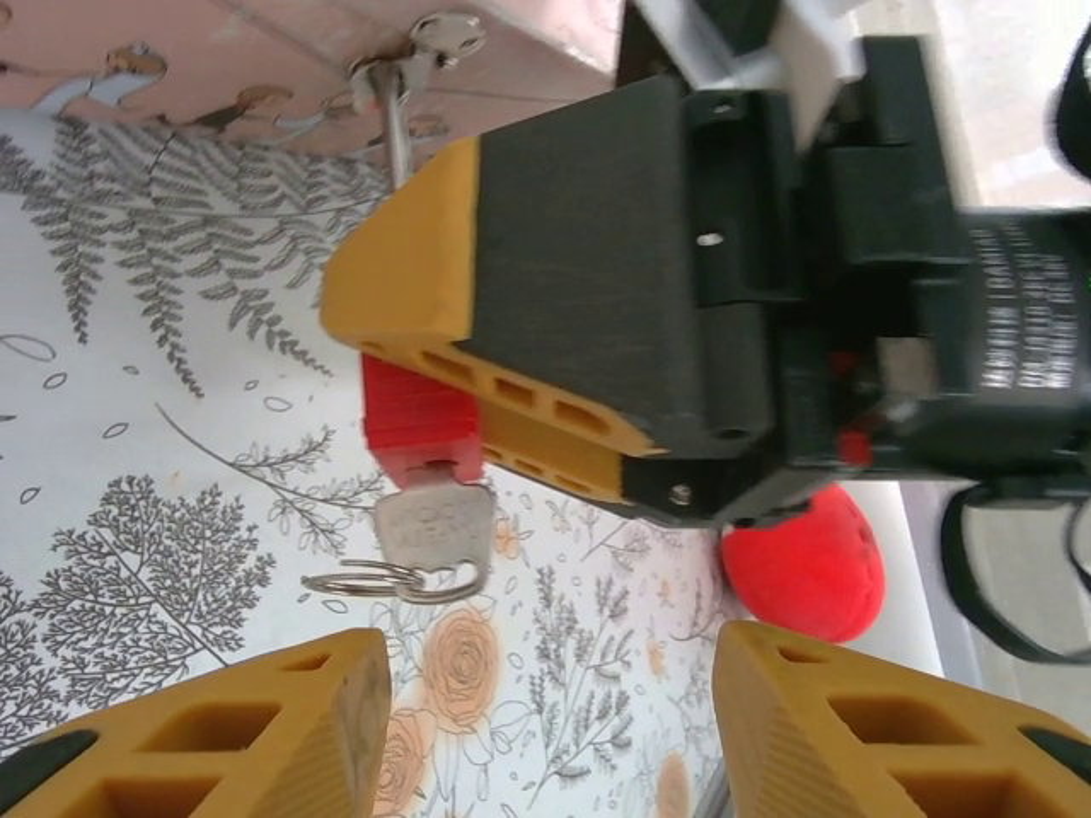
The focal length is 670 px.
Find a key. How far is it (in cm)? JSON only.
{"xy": [433, 527], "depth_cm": 12.5}
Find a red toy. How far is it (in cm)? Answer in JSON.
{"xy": [808, 575], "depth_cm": 42.1}
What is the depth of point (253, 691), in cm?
7.2
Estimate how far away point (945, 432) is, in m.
0.12
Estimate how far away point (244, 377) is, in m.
0.18
